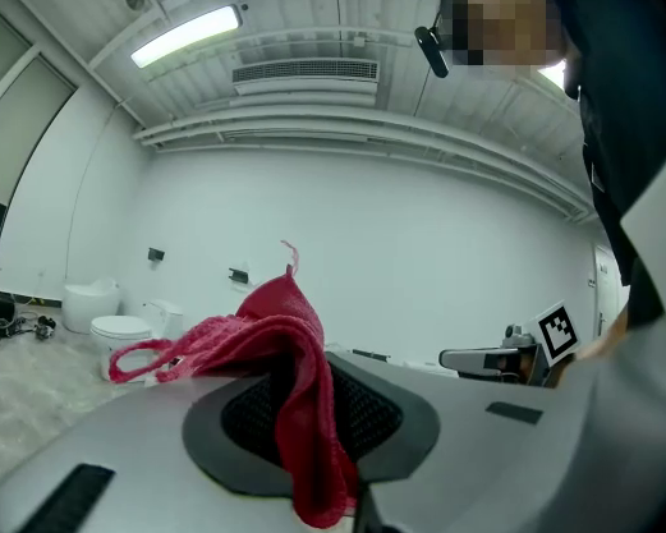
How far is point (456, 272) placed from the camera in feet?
5.07

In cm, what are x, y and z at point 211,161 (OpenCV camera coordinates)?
(-139.8, -124.2, 181.0)

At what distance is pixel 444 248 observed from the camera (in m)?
1.58

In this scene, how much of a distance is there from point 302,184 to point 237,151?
3.175 ft

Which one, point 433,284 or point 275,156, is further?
point 275,156

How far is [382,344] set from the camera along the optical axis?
4.770 feet

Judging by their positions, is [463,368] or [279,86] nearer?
[463,368]

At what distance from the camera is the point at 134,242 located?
1.65 meters

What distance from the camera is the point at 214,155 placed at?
1.83 m

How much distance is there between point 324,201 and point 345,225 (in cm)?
30.5

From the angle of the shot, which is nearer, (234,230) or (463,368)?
(463,368)

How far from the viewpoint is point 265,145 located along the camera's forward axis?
1.73 meters

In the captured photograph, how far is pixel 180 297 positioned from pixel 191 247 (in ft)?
1.70

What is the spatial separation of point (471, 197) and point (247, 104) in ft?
7.59

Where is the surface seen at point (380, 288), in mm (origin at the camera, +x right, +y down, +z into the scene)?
(377, 174, 1534)

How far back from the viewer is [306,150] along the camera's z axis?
70.44 inches

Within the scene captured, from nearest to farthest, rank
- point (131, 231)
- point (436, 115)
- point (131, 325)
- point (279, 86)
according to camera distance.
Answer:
point (131, 325) < point (279, 86) < point (436, 115) < point (131, 231)

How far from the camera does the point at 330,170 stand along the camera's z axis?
1737 mm

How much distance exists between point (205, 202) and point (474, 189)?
2.80m

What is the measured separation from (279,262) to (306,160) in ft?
3.52

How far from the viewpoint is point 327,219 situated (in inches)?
64.78

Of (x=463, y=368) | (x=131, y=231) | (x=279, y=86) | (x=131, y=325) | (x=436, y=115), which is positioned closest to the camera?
(x=463, y=368)

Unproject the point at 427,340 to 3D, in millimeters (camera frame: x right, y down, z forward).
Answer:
(764, 591, 1452)
